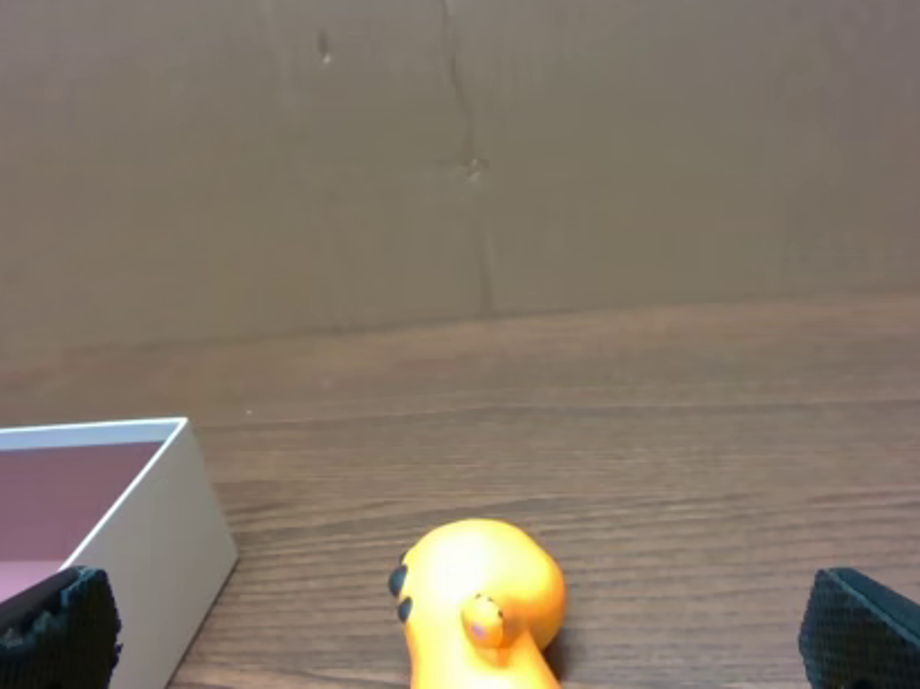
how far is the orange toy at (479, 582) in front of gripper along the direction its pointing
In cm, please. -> 14.3 cm
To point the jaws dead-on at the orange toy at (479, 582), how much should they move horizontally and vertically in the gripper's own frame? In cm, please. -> 1.1 cm to the right, 12.6 cm down
